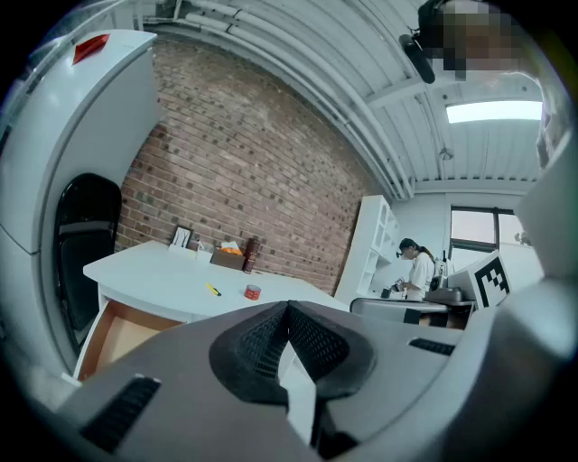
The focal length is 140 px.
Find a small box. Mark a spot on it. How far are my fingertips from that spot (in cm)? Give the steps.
Where the fingertips would meet: at (298, 294), depth ≈ 11.0 cm
Small box: at (223, 259), depth ≈ 78.9 cm
Ahead = object depth - fingertip depth = 78.9 - 11.0 = 67.9 cm
Right of the fingertips ≈ -41.1 cm
Down from the fingertips ≈ 11.6 cm
Straight-line distance = sqrt(ahead^2 + right^2 + down^2) = sqrt(67.9^2 + (-41.1)^2 + 11.6^2) = 80.2 cm
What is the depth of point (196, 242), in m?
0.798
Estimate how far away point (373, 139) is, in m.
1.390
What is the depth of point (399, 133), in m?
1.303
